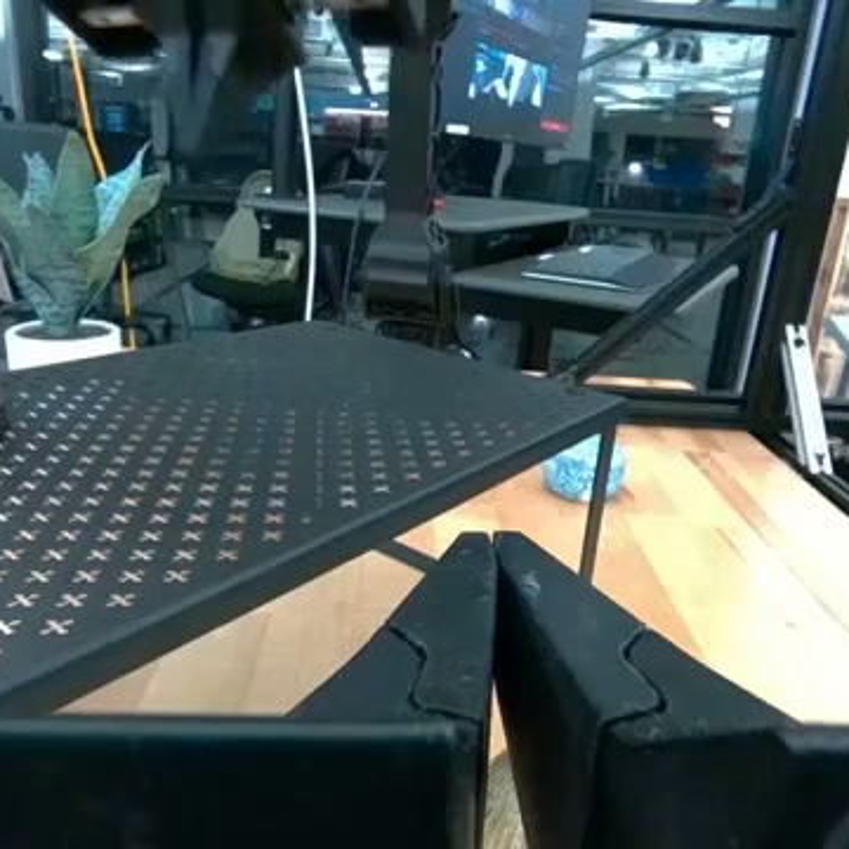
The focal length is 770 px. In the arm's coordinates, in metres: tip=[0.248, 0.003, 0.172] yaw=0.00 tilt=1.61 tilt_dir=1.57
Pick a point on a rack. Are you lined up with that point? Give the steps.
Rack: at (220, 458)
Going straight down, the gripper lands: below the image
Offset right in the image ≈ -0.076 m
Offset up in the image ≈ 0.159 m
Image right, in the arm's axes = (cos(yaw), sin(yaw)) = (cos(0.00), sin(0.00)) = (1.000, 0.000)
Image up, in the arm's axes = (-sin(yaw), cos(yaw)) = (0.000, 1.000)
Move = offset right × image right + offset up × image up = -0.076 × (1.000, 0.000) + 0.159 × (0.000, 1.000) = (-0.076, 0.159) m
New position = tip + move = (0.248, 0.003) + (-0.076, 0.159) = (0.172, 0.162) m
Distance to move = √((-0.076)² + 0.159²) = 0.176 m
Lined up (within 0.02 m)? 0.176 ≥ 0.02, so no
